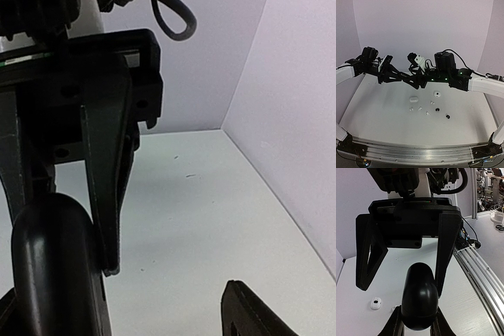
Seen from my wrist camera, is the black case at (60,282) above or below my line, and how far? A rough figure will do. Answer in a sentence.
To line the gripper up with the black case at (60,282) in its own frame, it must move 2 cm up.
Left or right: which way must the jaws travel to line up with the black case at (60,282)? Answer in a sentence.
Aligning the TCP with the black case at (60,282) requires a shift to the left.
